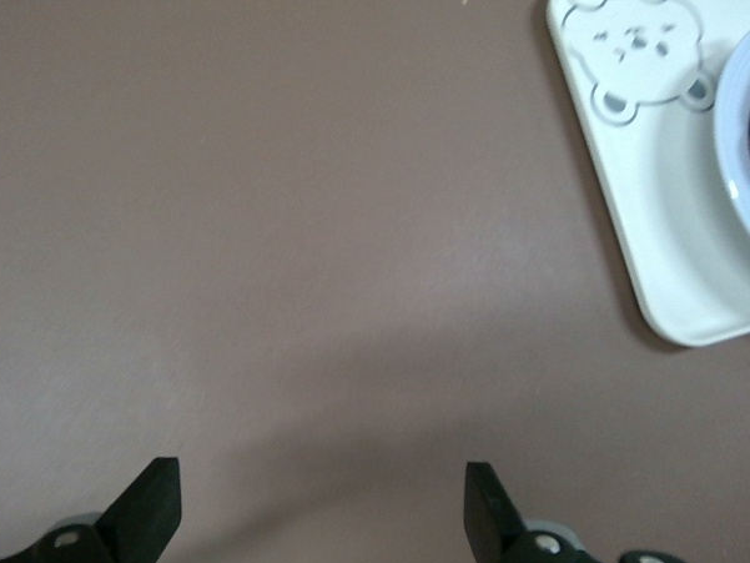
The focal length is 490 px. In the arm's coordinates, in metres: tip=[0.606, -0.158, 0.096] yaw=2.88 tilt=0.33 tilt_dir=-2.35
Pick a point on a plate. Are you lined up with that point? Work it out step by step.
Plate: pixel (731, 109)
Spot straight below the gripper: (305, 456)
Gap right in the image ≈ 0.267 m
Gap up in the image ≈ 0.206 m
Image right, in the arm's axes = (cos(yaw), sin(yaw)) = (cos(2.88), sin(2.88)) = (-0.966, 0.259)
Image up, in the arm's axes = (-sin(yaw), cos(yaw)) = (-0.259, -0.966)
Move = gap right * image right + gap up * image up = 0.267 * (-0.966, 0.259) + 0.206 * (-0.259, -0.966) = (-0.311, -0.130) m
Target = tip + move = (0.606, -0.158) + (-0.311, -0.130) = (0.295, -0.288) m
Distance to move = sqrt((-0.311)^2 + (-0.130)^2) = 0.337 m
Lined up (within 0.02 m)? 0.337 >= 0.02, so no
